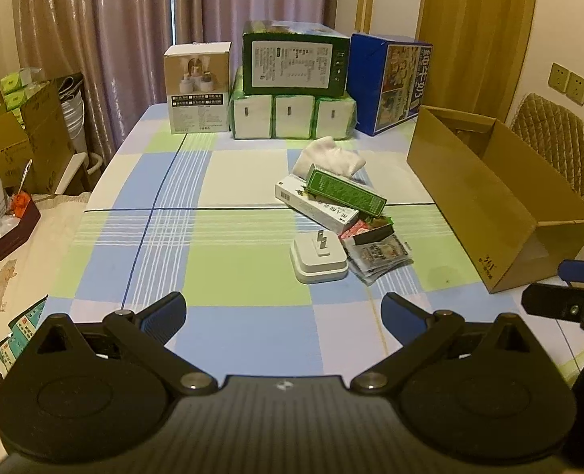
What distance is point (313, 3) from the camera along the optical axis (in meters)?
1.16

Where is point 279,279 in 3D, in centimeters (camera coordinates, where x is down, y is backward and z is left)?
(5.1, -35.4, 1.5)

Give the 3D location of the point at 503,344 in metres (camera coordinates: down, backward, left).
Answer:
(0.035, -0.074, -0.068)

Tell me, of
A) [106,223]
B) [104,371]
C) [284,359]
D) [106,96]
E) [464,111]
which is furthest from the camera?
[106,96]

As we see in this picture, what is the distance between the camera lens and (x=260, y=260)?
0.37m

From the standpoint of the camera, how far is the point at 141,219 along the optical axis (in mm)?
408

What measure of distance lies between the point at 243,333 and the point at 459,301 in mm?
271

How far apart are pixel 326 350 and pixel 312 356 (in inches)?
0.62

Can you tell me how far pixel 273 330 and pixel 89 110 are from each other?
1636 millimetres

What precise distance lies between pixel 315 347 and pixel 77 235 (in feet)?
1.23

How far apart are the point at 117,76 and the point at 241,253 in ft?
4.83

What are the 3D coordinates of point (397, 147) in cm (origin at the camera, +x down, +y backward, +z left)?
(-19.6, -61.6, -23.5)

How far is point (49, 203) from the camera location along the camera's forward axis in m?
0.80

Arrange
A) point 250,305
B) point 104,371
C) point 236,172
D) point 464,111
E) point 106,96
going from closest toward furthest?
point 104,371 → point 250,305 → point 236,172 → point 464,111 → point 106,96

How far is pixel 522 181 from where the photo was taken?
0.46 metres

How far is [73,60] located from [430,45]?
167.2 centimetres

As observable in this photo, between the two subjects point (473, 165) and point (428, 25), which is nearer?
point (473, 165)

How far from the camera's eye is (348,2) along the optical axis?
1.00m

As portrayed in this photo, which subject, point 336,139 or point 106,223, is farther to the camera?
point 336,139

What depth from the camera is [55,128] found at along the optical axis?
92.3 centimetres

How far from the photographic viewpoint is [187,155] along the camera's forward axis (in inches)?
21.10

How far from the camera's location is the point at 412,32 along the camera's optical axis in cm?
67.1

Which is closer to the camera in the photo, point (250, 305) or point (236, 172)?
point (250, 305)
